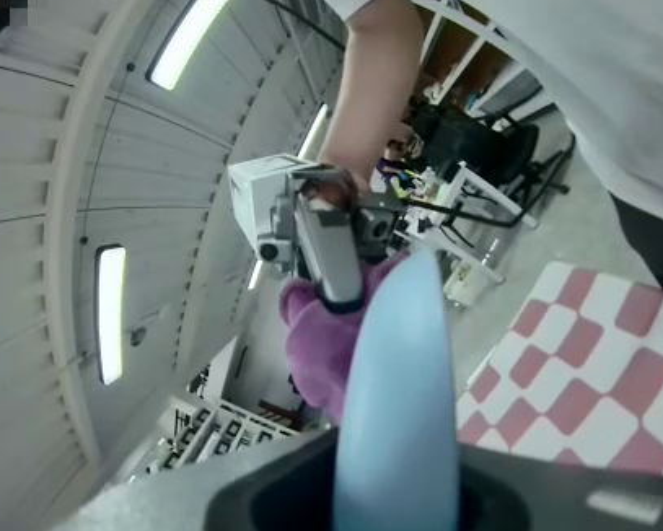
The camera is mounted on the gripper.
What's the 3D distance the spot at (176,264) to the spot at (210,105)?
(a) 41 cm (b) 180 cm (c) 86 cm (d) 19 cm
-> b
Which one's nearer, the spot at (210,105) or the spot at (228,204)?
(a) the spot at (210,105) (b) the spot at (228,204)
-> a
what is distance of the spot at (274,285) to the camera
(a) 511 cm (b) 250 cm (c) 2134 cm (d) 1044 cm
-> a
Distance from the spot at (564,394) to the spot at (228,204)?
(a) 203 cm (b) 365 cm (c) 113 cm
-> b
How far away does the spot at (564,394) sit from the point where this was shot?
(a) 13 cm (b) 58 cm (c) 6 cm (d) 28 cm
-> d
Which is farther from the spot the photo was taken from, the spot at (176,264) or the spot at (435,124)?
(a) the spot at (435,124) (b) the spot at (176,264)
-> b
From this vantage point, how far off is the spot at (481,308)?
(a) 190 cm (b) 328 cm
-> a
